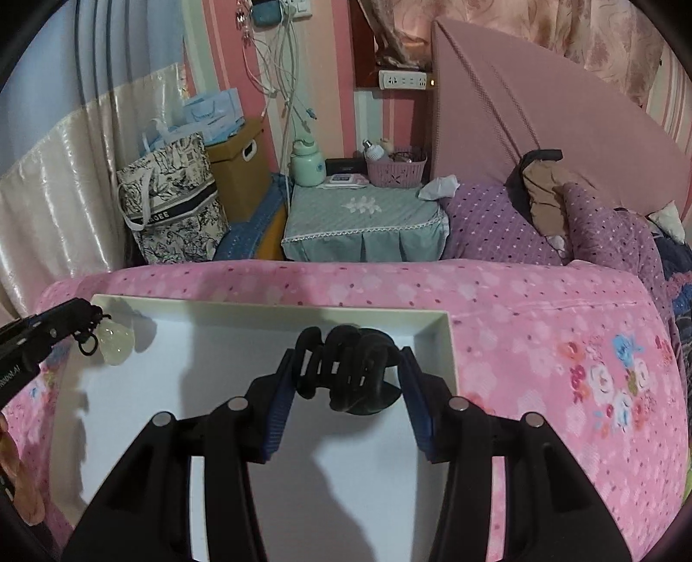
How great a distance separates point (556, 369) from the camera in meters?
0.146

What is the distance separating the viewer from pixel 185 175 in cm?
48.0

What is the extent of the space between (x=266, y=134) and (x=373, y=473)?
958mm

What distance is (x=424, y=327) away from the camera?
16.9 cm

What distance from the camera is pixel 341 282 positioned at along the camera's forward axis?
0.697ft

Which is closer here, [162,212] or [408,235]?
[162,212]

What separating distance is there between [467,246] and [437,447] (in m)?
0.621

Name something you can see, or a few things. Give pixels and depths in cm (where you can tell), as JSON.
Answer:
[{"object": "pink floral bed", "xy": [540, 328], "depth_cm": 16.9}, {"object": "white tray", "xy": [268, 311], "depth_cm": 17.2}, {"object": "patterned tote bag", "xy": [172, 202], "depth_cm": 49.9}, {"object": "nightstand", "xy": [368, 215], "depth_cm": 73.7}, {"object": "pale translucent pendant", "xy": [113, 341]}]

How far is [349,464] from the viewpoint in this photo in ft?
0.443

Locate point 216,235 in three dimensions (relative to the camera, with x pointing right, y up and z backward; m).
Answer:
(-0.335, 0.124, -0.625)

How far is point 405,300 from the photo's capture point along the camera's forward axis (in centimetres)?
19.8

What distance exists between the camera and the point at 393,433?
0.145m

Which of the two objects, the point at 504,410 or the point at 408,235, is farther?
the point at 408,235

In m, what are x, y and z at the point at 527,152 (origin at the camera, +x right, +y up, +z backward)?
(0.586, 0.425, -0.642)

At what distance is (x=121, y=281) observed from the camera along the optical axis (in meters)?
0.235

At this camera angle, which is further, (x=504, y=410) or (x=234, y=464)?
(x=504, y=410)

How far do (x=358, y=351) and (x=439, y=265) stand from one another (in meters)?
0.155

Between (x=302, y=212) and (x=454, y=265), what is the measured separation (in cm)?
62.1
